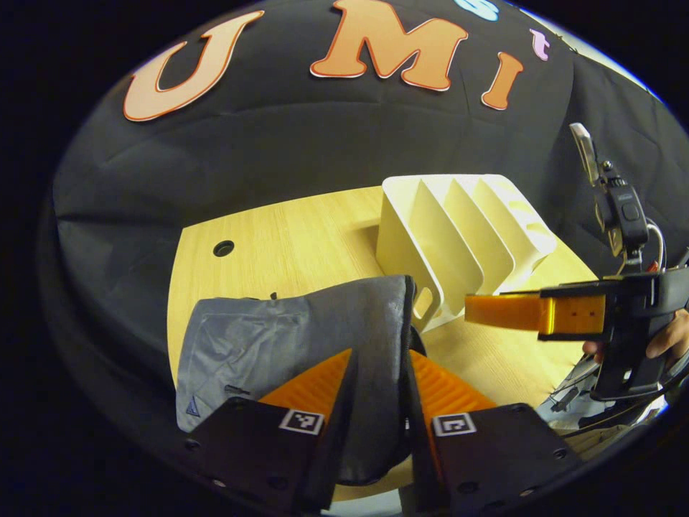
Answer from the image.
> Looking at this photo, what's the depth of the grey schoolbag seen at <280, 345>? Reply in plain English.
Looks like 31.2 centimeters.
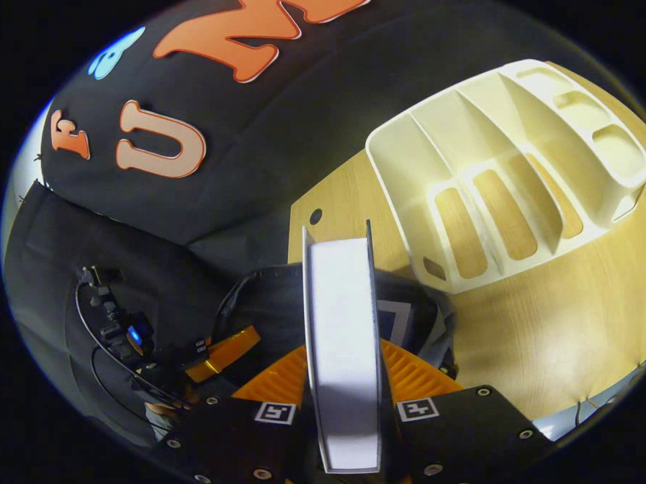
> Looking at this photo, what's the depth of the white book seen at <343, 342>? Reply in plain English.
Looks like 10.6 centimeters.
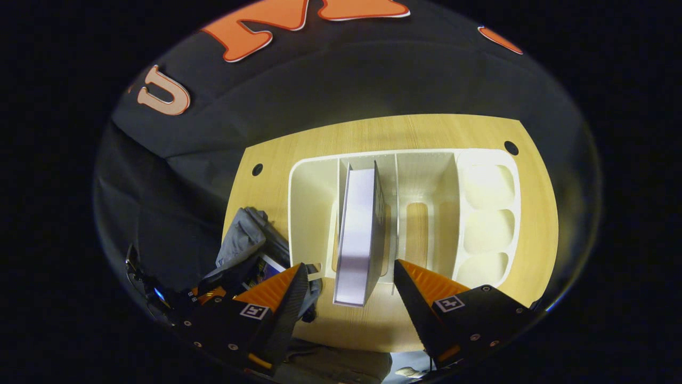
> Looking at this photo, what's the depth of the spot at pixel <428, 140>? Reply in plain English.
Looks like 40.1 centimeters.
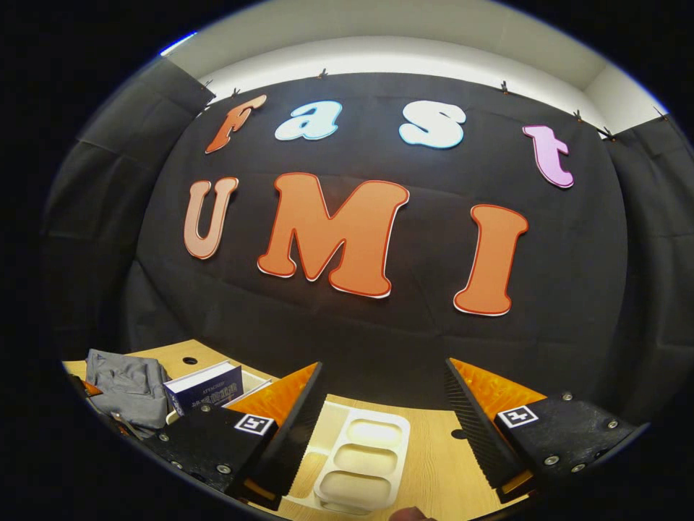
> Looking at this photo, what's the depth of the blue book seen at <204, 383>? Reply in plain English.
Looks like 25.4 centimeters.
